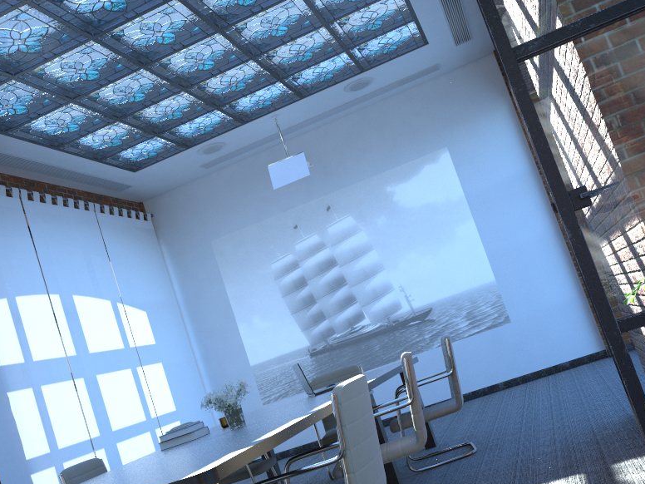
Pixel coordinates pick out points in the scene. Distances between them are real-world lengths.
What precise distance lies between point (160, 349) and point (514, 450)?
212 inches

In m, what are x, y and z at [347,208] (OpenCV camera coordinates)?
(0.32, -0.44, 9.71)

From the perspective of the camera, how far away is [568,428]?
17.4ft

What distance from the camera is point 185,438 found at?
17.2 ft

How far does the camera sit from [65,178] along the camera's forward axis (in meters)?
8.61

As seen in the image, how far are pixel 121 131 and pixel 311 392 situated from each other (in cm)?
381

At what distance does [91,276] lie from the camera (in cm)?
854

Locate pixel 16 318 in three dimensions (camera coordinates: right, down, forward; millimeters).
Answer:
(-2918, 735, 7087)

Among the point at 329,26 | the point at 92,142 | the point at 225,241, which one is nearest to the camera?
the point at 329,26

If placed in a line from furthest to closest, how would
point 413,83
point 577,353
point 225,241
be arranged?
point 225,241, point 413,83, point 577,353

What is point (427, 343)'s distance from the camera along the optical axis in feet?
30.5

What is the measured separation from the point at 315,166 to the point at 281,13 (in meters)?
3.50

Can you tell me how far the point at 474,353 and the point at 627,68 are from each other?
24.2ft

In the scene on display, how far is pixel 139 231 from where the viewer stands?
999 cm

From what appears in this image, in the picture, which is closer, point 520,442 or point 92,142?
point 520,442

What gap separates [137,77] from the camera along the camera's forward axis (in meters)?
6.81

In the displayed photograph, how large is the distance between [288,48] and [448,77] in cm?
292

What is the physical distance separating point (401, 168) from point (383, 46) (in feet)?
6.50

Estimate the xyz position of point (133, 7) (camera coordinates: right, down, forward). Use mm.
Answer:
(-1425, -1770, 5667)

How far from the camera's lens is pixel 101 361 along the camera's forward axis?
26.6 feet

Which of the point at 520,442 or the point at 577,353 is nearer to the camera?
the point at 520,442

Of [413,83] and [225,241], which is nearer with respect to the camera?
[413,83]

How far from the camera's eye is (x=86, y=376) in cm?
775
